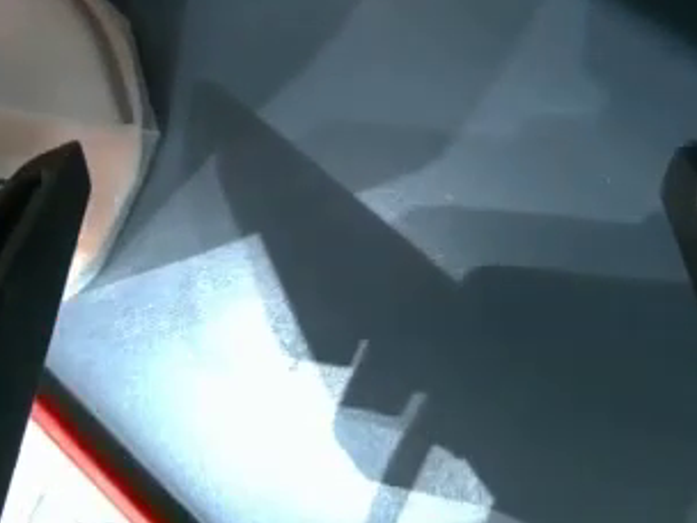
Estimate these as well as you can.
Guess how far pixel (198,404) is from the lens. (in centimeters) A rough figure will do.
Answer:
Roughly 16 centimeters.
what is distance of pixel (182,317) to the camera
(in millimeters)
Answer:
I'd estimate 161 millimeters.
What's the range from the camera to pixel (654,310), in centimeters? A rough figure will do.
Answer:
Estimated at 13 centimeters.
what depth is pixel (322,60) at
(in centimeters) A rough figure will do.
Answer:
Estimated at 14 centimeters.
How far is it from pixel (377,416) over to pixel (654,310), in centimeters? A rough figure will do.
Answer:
Just about 5 centimeters.
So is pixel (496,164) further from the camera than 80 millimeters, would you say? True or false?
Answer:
true
